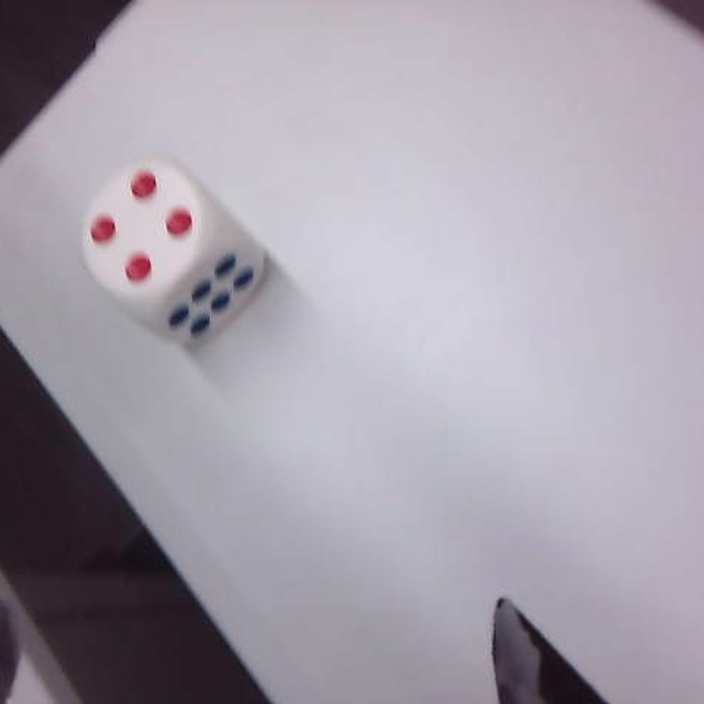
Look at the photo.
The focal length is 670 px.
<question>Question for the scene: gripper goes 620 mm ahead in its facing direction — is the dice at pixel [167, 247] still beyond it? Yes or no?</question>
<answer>no</answer>
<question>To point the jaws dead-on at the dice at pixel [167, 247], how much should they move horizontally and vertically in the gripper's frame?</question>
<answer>7.8 cm left, 6.1 cm down</answer>
